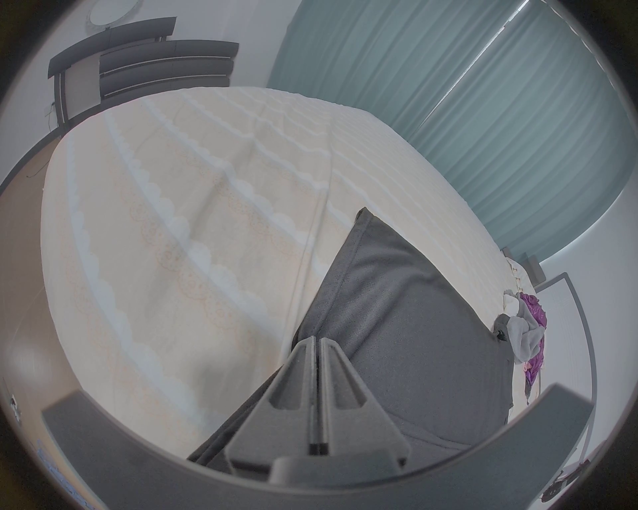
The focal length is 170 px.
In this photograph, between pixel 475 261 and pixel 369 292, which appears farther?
pixel 475 261

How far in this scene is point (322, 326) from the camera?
127 millimetres

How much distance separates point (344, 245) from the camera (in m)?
0.183

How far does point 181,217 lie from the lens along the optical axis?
0.385 ft

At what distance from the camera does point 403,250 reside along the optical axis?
0.224 m

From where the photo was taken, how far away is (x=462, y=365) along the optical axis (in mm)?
173

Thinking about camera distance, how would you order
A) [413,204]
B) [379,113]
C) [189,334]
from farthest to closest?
[379,113]
[413,204]
[189,334]

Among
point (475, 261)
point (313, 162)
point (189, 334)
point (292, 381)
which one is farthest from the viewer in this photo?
point (475, 261)

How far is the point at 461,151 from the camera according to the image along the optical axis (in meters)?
0.939

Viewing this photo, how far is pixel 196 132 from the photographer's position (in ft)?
0.571

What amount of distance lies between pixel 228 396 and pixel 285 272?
9.9 centimetres

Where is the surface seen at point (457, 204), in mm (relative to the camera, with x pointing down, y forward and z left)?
(-236, 648, -648)

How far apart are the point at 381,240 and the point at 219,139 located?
25.4cm

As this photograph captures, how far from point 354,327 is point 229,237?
0.417 feet

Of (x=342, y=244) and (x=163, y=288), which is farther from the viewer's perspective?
(x=342, y=244)

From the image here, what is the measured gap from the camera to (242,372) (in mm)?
91

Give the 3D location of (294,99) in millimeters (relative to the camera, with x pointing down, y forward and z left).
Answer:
(-474, 412, 72)

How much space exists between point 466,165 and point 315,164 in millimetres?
1467

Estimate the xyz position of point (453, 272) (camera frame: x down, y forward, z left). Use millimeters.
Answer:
(34, 280, -262)

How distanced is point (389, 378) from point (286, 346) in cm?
9.7

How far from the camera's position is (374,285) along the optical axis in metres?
0.171

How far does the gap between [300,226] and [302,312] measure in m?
0.083

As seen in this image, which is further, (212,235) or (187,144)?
(187,144)
